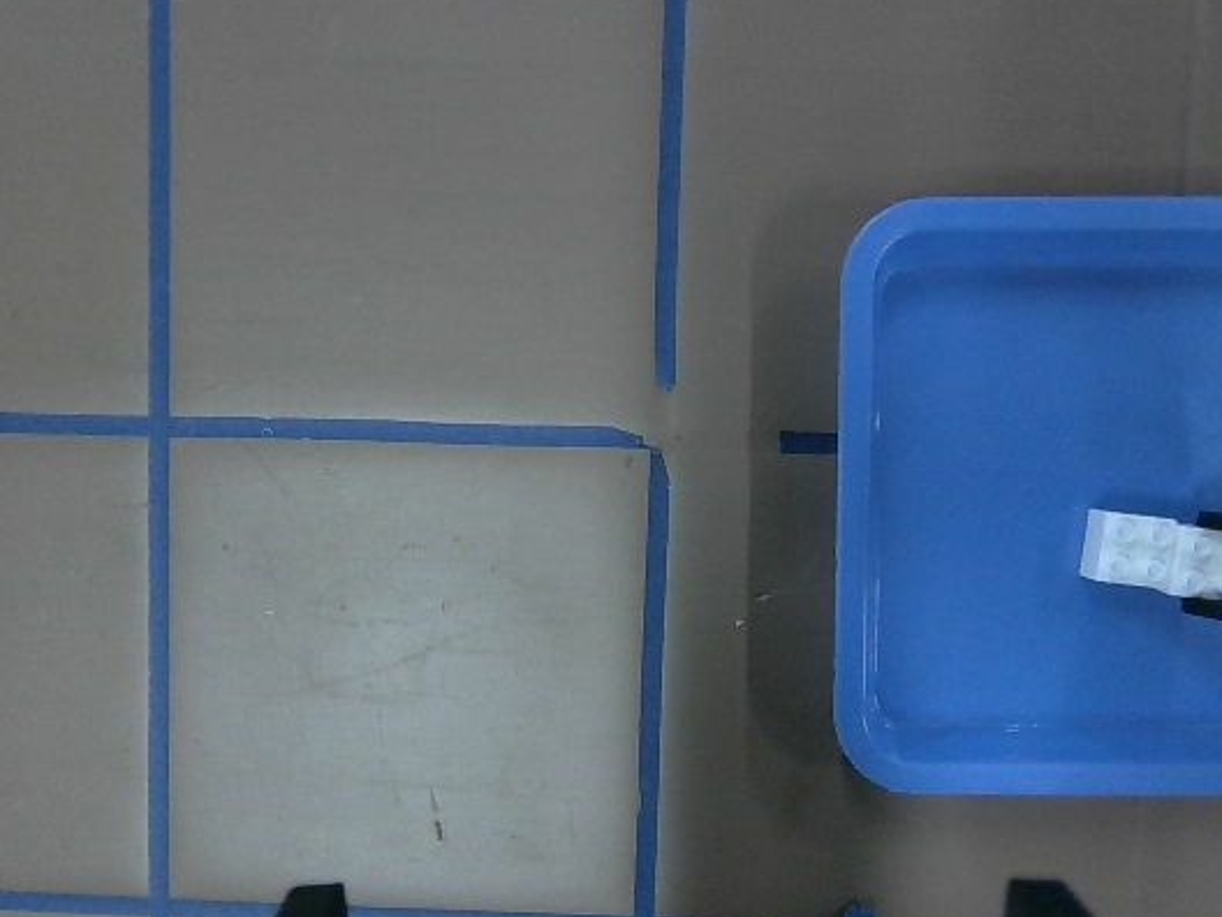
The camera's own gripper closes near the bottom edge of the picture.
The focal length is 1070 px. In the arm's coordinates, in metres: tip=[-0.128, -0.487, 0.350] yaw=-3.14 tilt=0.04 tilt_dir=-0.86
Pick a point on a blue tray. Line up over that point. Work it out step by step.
Blue tray: at (1051, 360)
Spot straight below the gripper: (646, 575)
Error right in the image ≈ 0.188 m
Error up in the image ≈ 0.101 m
Image right, in the arm's axes = (cos(yaw), sin(yaw)) = (cos(-3.14), sin(-3.14)) = (-1.000, -0.002)
Image up, in the arm's axes = (-sin(yaw), cos(yaw)) = (0.002, -1.000)
Move = error right * image right + error up * image up = 0.188 * (-1.000, -0.002) + 0.101 * (0.002, -1.000) = (-0.188, -0.101) m
Goal = tip + move = (-0.128, -0.487) + (-0.188, -0.101) = (-0.316, -0.588) m
Distance to move = sqrt((-0.188)^2 + (-0.101)^2) = 0.213 m
Lined up before moving (within 0.02 m)? 0.213 >= 0.02, so no
